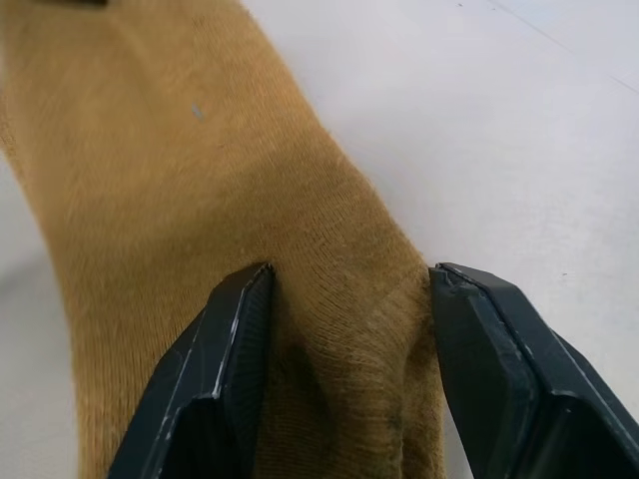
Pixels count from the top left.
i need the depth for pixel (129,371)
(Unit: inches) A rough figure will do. 3 inches.
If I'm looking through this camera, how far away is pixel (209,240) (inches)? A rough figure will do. 4 inches.
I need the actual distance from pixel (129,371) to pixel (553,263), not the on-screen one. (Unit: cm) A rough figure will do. 12 centimeters.
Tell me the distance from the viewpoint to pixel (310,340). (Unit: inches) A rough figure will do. 3 inches.
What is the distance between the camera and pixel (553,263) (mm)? 124 millimeters.
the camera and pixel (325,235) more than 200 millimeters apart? Nope.
